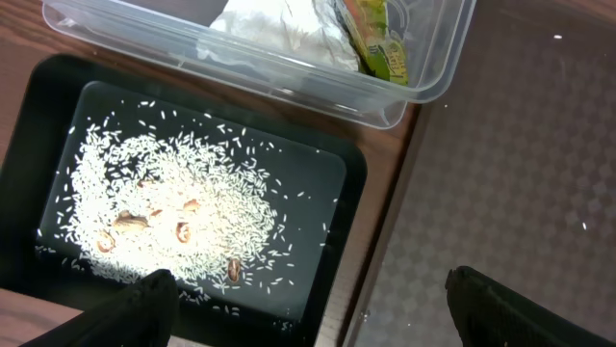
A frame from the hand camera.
In the direction the gripper is pointing, how far off is the black tray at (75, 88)?
Answer: 20.7 cm
Please state the horizontal and vertical adjustment that aligns the gripper's axis with the black tray.
Answer: left: 20.7 cm, then up: 2.0 cm
